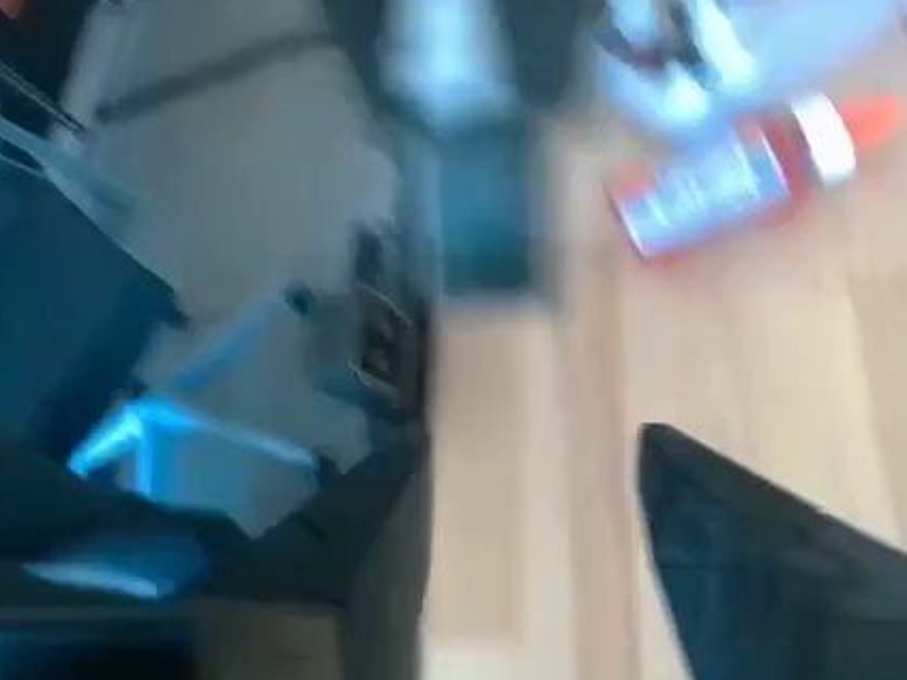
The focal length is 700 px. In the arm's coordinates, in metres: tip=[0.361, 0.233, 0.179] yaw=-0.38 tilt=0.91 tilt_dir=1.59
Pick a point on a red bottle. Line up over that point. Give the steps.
Red bottle: pixel (738, 174)
Going straight down, the gripper lands at: (728, 587)
Gap right in the picture: about 0.033 m
Gap up in the picture: about 0.153 m
Picture right, in the arm's axes = (cos(yaw), sin(yaw)) = (cos(-0.38), sin(-0.38)) = (0.929, -0.371)
Picture up, in the arm's axes = (-sin(yaw), cos(yaw)) = (0.371, 0.929)
Move = gap right * picture right + gap up * picture up = 0.033 * (0.929, -0.371) + 0.153 * (0.371, 0.929) = (0.087, 0.130) m
New position = tip + move = (0.361, 0.233) + (0.087, 0.130) = (0.448, 0.363) m
Distance to move = sqrt(0.087^2 + 0.130^2) = 0.156 m
Lined up before the move (within 0.02 m)? 0.156 >= 0.02, so no
